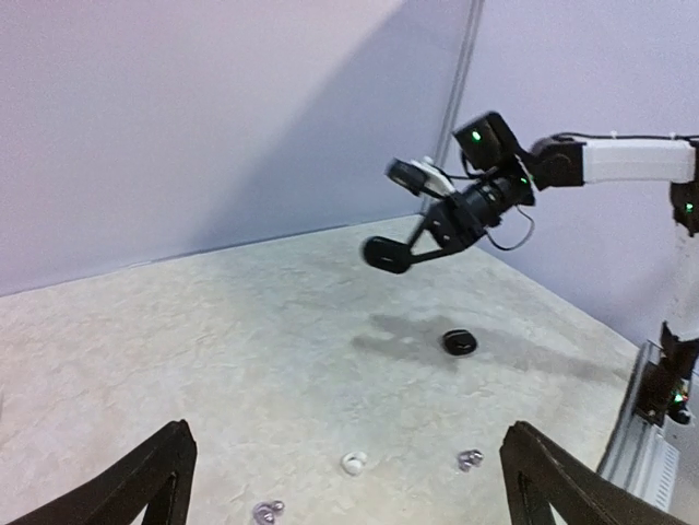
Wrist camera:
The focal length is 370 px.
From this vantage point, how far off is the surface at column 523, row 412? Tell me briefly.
Maybe 17.7 in.

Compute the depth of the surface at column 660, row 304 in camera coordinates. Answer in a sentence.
It's 24.8 in away.

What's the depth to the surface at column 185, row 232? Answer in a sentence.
The depth is 25.3 in.

